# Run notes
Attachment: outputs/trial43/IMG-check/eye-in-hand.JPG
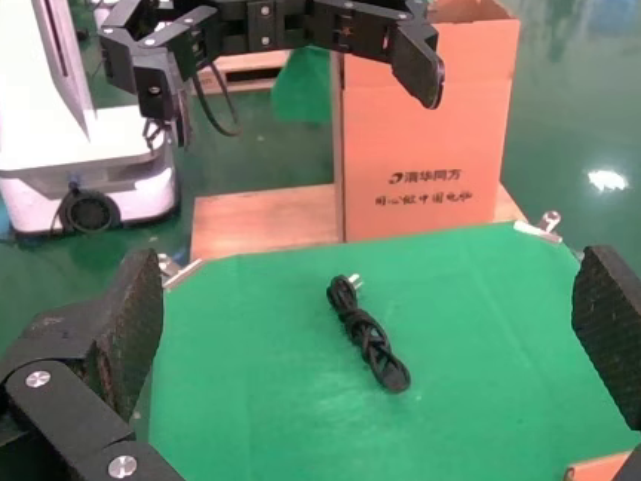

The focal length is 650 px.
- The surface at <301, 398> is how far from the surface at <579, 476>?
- About 29.8 centimetres
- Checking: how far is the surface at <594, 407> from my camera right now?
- About 70.0 centimetres
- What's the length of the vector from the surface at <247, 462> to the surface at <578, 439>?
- About 34.3 centimetres
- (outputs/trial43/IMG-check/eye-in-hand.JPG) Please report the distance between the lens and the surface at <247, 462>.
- About 66.7 centimetres
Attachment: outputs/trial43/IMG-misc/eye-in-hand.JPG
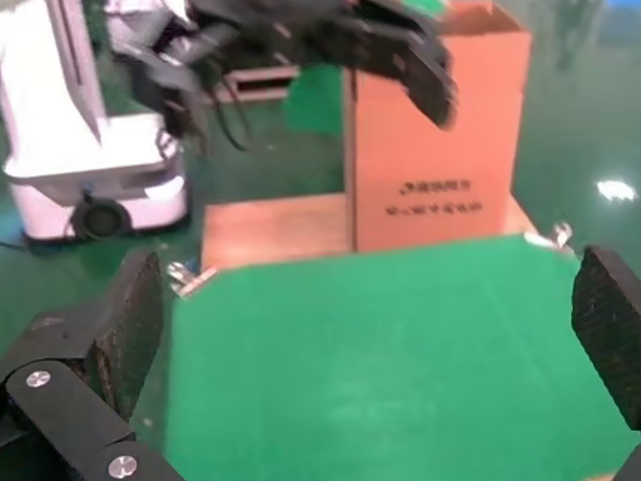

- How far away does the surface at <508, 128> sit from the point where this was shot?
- About 103.6 centimetres
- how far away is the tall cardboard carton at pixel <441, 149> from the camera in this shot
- About 104.8 centimetres
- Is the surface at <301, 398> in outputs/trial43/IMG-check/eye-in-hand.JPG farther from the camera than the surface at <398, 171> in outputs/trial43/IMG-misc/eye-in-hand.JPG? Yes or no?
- No
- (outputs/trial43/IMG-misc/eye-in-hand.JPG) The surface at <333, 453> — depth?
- About 68.8 centimetres
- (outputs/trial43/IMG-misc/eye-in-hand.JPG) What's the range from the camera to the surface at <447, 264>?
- About 95.6 centimetres
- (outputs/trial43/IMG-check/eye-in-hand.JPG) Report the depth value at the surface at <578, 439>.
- About 66.6 centimetres
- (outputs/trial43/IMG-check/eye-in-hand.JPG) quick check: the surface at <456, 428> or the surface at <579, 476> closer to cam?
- The surface at <579, 476>
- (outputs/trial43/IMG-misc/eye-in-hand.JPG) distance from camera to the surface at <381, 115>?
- About 101.2 centimetres
